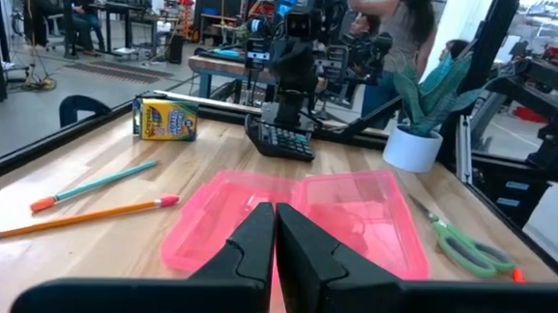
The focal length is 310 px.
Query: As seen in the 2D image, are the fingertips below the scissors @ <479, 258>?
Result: Nope.
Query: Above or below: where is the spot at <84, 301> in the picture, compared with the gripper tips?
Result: In the picture, the spot at <84, 301> is below the gripper tips.
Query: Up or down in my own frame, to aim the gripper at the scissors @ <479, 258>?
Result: Shift down.
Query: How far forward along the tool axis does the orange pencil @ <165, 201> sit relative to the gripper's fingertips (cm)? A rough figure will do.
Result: Approx. 26 cm.
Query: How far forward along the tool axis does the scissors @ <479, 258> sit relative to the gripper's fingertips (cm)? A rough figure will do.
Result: Approx. 22 cm.
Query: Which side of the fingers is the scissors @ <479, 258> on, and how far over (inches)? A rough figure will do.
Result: 11 in to the right or so.
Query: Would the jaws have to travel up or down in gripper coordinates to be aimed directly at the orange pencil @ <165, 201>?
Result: The gripper should go down.
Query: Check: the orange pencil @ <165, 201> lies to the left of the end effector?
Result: Yep.
